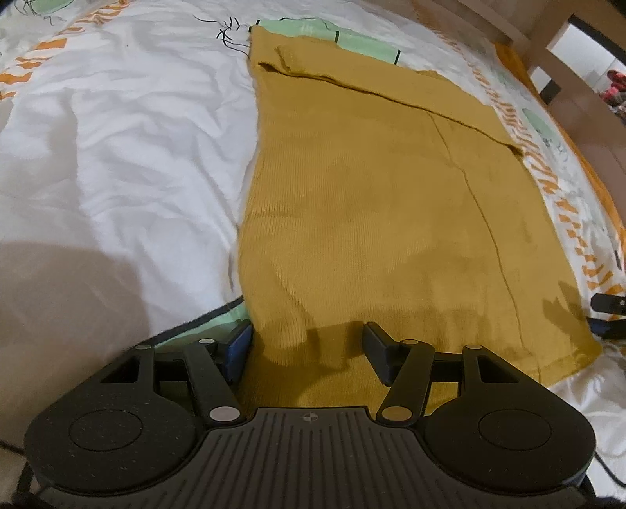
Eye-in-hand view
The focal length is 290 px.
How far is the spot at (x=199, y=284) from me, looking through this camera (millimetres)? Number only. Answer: 141
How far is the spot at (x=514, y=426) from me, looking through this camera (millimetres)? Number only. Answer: 48
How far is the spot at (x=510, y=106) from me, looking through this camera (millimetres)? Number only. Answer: 508
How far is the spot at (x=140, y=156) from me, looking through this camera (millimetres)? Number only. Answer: 165
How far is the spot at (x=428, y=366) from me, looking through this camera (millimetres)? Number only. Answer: 84
